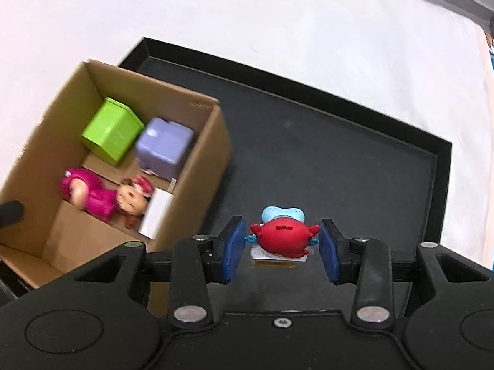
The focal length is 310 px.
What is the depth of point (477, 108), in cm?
37.7
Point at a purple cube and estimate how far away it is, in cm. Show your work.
Location: (163, 146)
Edge pixels: (151, 173), (172, 121)
Size in pixels = sqrt((172 - 151)^2 + (173 - 121)^2) = 56 px
Actual size: about 5.2 cm
Depth = focal length * actual size / size in pixels = 310 * 5.2 / 56 = 28.8 cm
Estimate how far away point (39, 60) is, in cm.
35.5
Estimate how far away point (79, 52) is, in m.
0.365
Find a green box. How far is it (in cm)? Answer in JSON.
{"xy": [114, 127], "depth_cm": 26.3}
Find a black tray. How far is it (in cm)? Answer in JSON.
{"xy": [316, 152], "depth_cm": 33.1}
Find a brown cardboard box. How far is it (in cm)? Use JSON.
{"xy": [56, 238], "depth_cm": 24.7}
